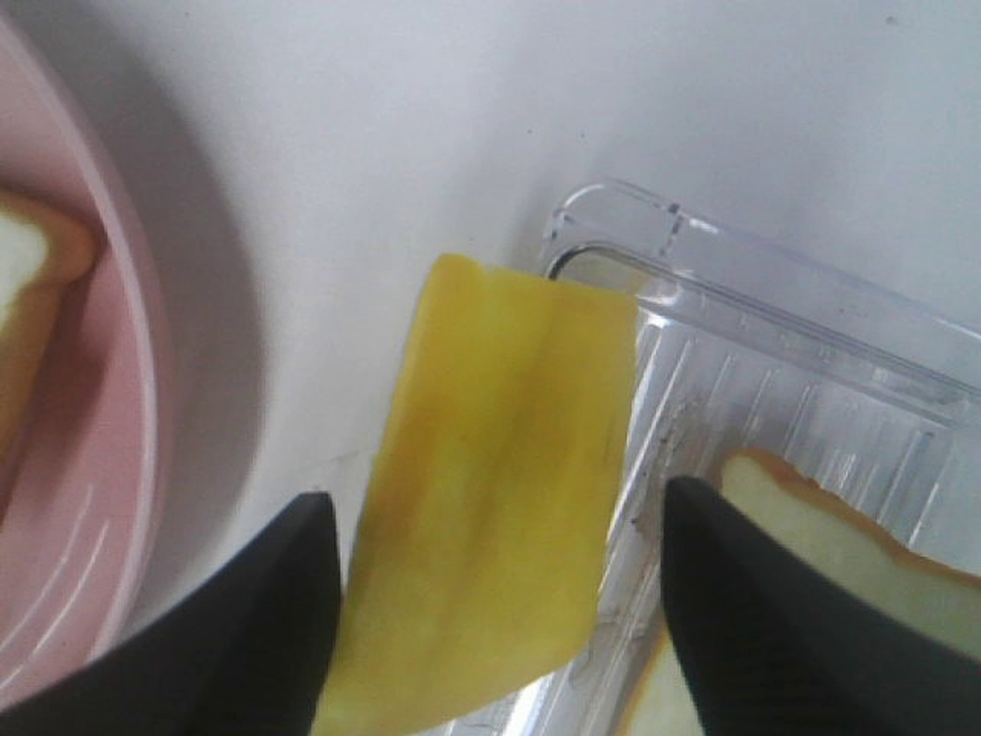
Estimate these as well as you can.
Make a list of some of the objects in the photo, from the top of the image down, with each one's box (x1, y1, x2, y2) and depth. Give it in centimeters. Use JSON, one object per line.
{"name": "pink plate", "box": [0, 14, 170, 705], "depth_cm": 16.7}
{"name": "clear plastic tray", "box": [428, 181, 981, 736], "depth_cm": 19.4}
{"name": "bread slice", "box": [0, 190, 95, 460], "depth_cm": 14.5}
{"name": "bread slice", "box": [618, 449, 981, 736], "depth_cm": 15.2}

